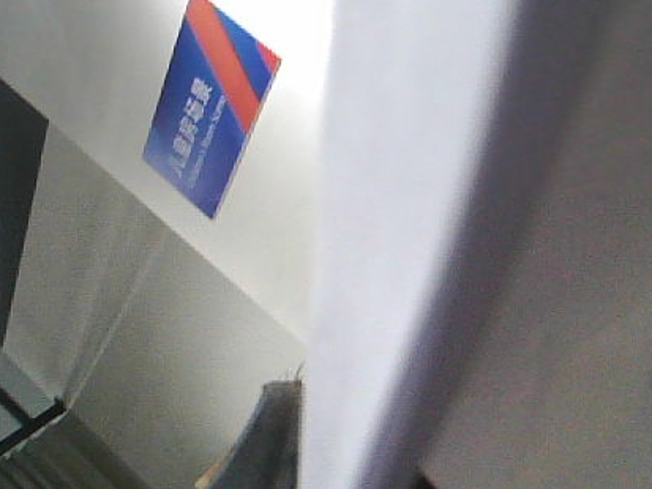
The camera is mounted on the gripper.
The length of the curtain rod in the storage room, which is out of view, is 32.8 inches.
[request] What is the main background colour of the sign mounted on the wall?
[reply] Blue
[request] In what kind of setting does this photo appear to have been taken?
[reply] Indoors, near white walls
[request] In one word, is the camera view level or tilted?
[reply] Tilted
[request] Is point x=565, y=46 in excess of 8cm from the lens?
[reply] yes
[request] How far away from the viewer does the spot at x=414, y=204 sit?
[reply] 8.2cm
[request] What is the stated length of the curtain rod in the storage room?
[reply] The stated length of the curtain rod is 32.8 inches.
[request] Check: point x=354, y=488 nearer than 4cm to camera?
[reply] no
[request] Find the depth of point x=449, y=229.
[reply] 14.0cm
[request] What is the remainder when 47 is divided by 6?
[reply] Five
